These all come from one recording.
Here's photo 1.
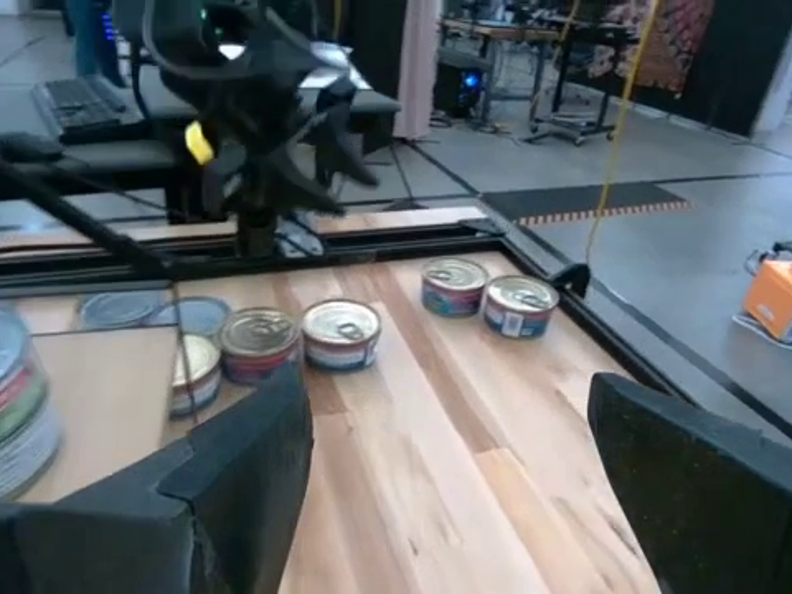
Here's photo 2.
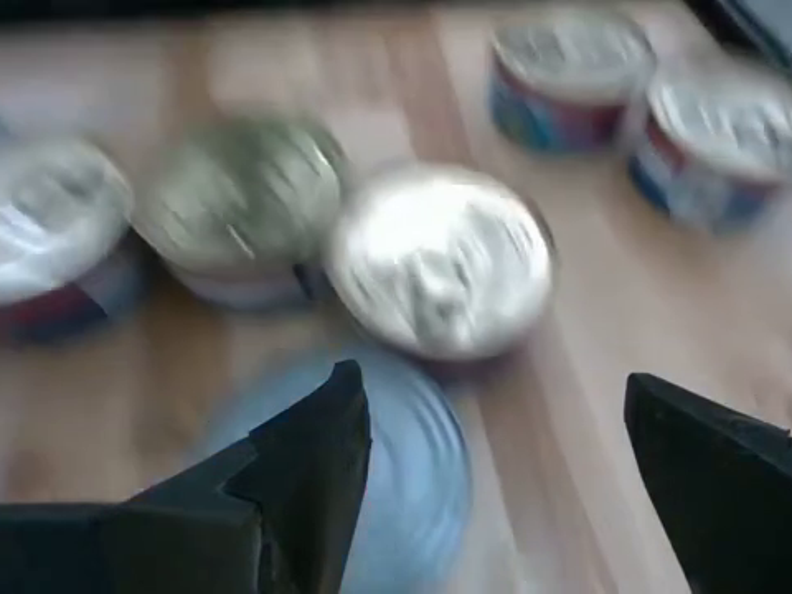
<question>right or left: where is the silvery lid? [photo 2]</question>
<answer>left</answer>
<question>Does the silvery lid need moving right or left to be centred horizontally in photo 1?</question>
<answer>right</answer>
